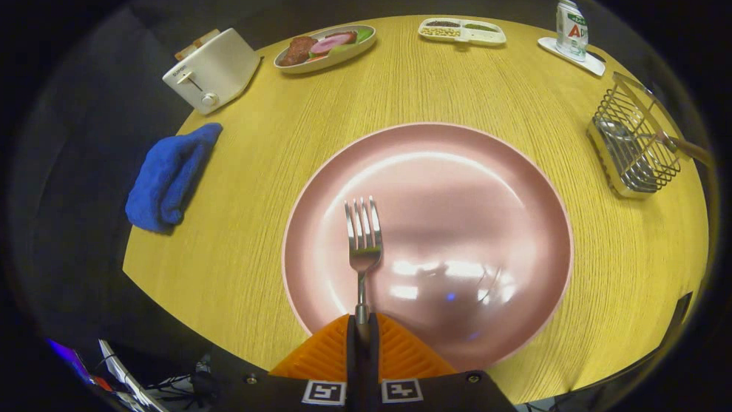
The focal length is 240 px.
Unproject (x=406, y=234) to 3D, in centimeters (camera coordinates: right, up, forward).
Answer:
(2.9, -2.3, 17.2)

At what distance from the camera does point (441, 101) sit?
0.775 ft

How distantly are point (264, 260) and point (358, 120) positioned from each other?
0.193 m

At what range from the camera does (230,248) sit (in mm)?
225

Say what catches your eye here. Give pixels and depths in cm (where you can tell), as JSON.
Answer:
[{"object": "coaster", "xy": [594, 63]}, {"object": "pink plate", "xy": [477, 190], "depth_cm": 17.0}, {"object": "divided snack tray", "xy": [462, 30]}, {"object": "blue cloth", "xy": [170, 177], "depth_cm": 26.0}, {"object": "silver fork", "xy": [363, 242], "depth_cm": 17.2}, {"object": "white toaster", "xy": [211, 70], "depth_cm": 30.0}]

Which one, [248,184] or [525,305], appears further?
[248,184]

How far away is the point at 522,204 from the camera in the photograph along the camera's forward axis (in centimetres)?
15.3

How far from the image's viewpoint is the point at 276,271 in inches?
7.68

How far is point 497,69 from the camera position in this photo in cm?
24.3

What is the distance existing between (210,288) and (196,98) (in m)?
0.400

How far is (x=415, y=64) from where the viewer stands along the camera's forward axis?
285mm

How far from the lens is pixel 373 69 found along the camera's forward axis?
0.301 metres

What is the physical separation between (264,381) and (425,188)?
0.563 feet

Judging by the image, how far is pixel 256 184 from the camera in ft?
0.838

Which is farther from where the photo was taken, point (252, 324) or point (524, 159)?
point (252, 324)

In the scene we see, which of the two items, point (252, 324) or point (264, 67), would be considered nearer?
point (252, 324)

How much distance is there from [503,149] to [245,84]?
0.473m

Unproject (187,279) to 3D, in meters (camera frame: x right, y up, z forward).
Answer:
(-0.220, -0.099, 0.225)
